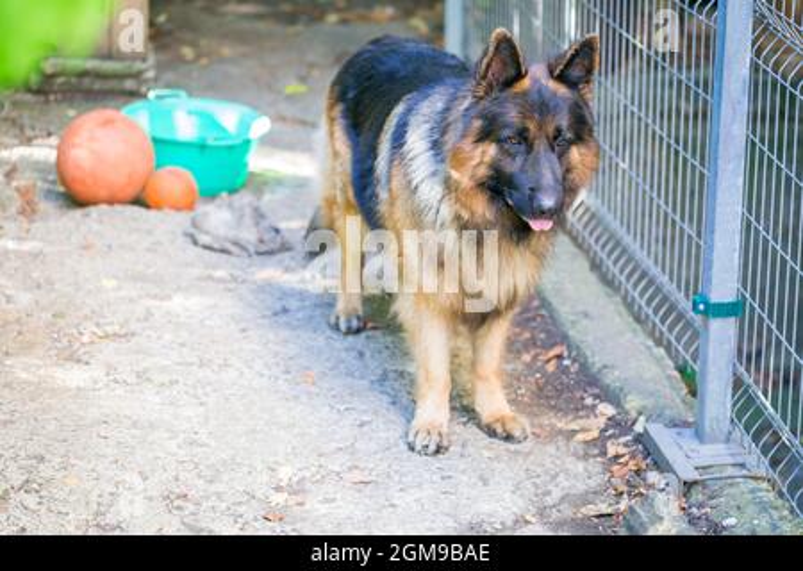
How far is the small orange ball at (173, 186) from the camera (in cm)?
664.5
